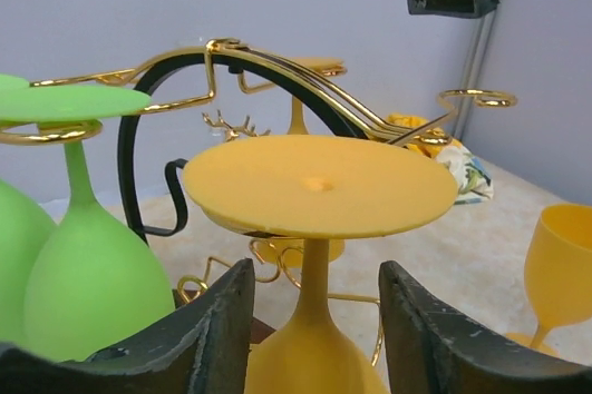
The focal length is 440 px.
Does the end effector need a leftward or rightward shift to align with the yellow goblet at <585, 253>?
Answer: Confirmed: right.
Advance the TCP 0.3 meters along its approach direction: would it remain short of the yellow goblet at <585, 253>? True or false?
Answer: False.
